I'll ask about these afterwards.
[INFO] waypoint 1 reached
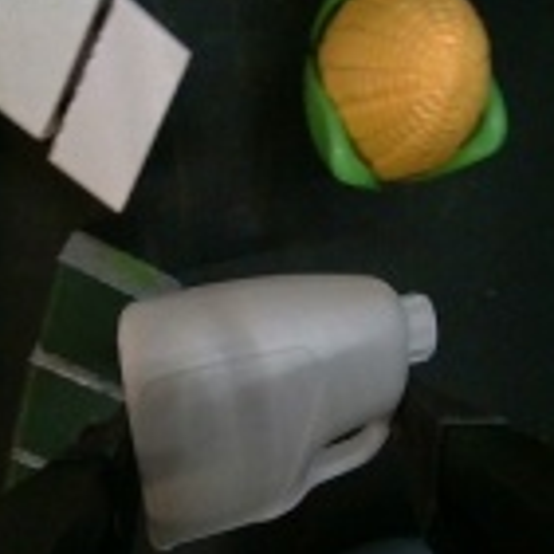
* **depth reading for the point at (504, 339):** 25 cm
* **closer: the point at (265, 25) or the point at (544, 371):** the point at (265, 25)
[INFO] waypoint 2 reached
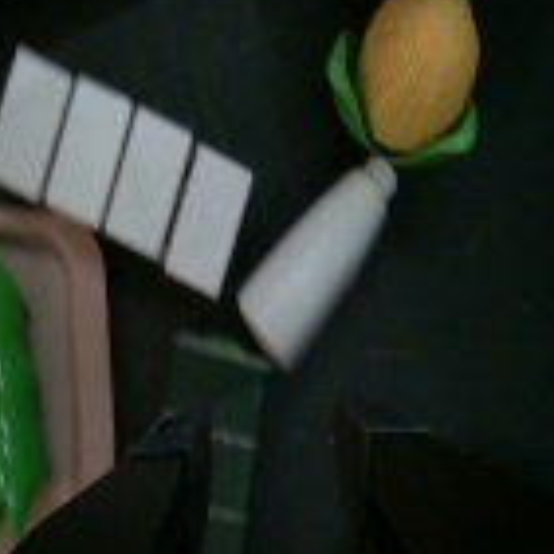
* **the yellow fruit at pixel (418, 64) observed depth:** 22 cm
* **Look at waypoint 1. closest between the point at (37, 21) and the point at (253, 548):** the point at (37, 21)
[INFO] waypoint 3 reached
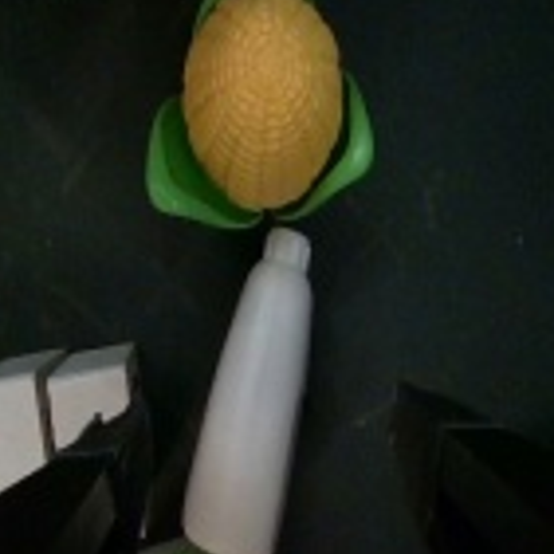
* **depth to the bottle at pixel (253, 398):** 17 cm
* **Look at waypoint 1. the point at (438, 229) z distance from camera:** 24 cm
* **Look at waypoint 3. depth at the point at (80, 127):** 21 cm
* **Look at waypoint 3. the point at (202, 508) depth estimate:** 16 cm
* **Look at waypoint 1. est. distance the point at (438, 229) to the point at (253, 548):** 12 cm
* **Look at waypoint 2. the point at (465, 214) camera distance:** 28 cm
